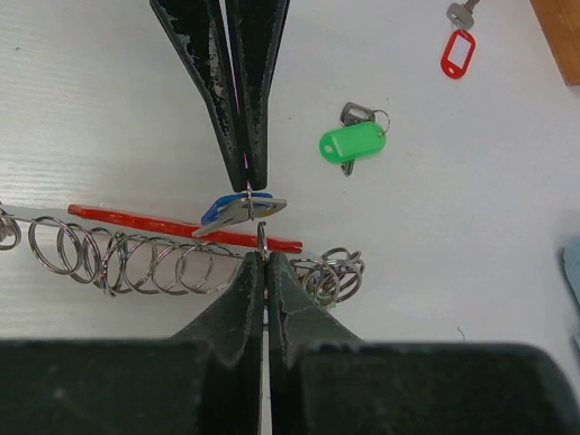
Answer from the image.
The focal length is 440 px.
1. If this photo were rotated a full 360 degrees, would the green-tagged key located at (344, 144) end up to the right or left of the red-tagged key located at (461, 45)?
left
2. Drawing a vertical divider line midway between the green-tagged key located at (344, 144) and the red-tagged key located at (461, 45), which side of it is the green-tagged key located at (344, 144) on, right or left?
left
